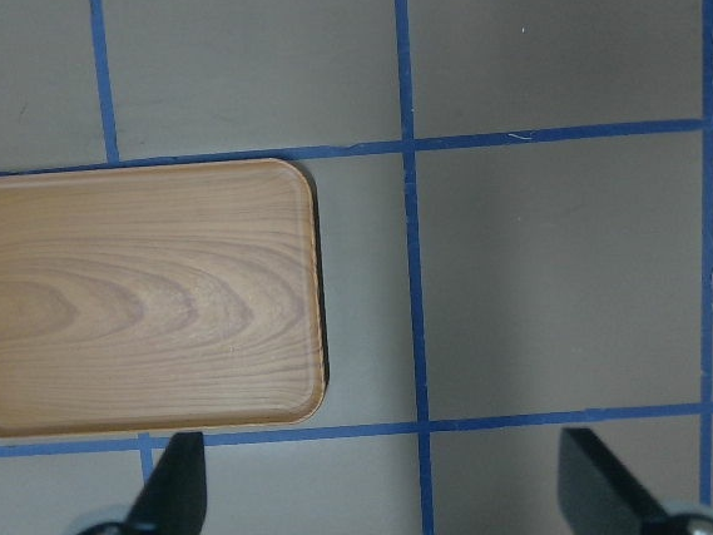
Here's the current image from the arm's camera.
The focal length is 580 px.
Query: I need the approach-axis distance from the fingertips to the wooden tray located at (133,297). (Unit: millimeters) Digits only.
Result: 330
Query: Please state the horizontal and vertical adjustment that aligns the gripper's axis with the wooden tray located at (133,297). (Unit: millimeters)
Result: left by 184, then down by 32
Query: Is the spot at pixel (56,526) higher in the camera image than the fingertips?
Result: no
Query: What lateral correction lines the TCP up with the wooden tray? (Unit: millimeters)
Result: left by 184
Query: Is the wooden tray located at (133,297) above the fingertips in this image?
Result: yes
